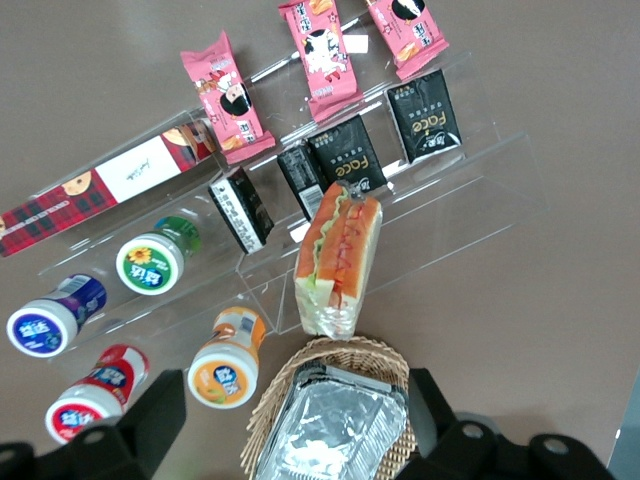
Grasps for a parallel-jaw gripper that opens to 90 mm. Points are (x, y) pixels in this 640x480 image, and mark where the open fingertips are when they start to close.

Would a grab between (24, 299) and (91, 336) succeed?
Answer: Yes

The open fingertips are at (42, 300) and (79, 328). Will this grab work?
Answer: No

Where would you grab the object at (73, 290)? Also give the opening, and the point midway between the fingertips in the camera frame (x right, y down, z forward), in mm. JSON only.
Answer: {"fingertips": [[28, 290], [86, 344]], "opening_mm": 77, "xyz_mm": [-271, 79, 389]}

